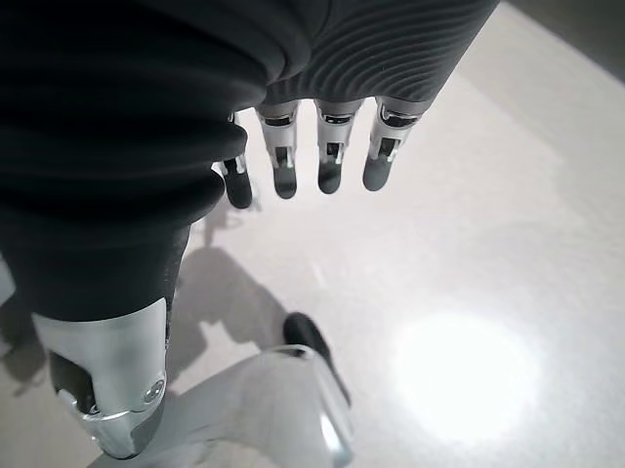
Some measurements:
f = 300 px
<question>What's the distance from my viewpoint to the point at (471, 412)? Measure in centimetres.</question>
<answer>53 cm</answer>
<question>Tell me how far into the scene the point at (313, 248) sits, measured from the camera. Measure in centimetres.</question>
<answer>62 cm</answer>
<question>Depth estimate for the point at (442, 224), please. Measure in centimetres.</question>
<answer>58 cm</answer>
